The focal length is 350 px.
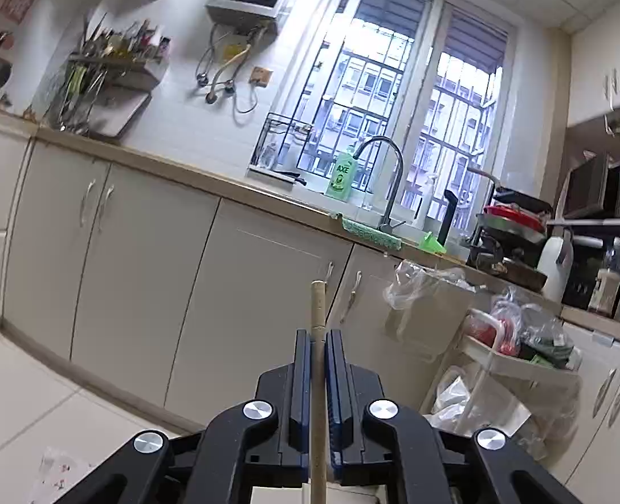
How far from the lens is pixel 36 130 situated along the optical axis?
2.788ft

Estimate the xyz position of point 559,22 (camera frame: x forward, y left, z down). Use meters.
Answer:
(1.282, -1.413, -1.299)

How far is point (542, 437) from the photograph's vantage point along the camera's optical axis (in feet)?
2.32

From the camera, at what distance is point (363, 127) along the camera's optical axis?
4.888ft

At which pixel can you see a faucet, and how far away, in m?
(400, 177), 1.370 m

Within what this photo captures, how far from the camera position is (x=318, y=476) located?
0.10m

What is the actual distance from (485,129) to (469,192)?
14.51 inches

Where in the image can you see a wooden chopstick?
[318,410]

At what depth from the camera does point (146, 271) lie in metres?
0.88

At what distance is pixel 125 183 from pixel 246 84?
764mm

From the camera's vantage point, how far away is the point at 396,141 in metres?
1.49

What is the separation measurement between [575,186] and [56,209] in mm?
2023

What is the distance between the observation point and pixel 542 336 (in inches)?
28.41

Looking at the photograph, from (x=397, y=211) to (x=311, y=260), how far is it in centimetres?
72.1

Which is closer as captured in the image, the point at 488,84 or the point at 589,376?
the point at 589,376

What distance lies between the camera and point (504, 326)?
2.318 ft

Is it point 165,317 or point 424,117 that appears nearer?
point 165,317

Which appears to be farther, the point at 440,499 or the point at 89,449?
the point at 89,449

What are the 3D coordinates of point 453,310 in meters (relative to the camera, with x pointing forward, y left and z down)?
(0.785, -0.344, 0.140)
